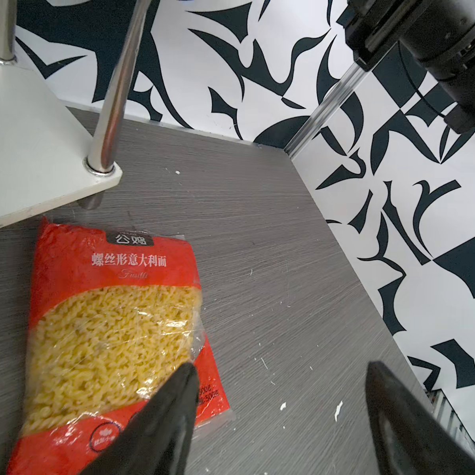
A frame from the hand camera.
Q: Looking at the image, is the red bag at pixel (113, 313) situated on the gripper's left or right?
A: left
Q: Along the gripper's pointing direction, would the red bag at pixel (113, 313) lie beyond a 7 inches advance?
A: no
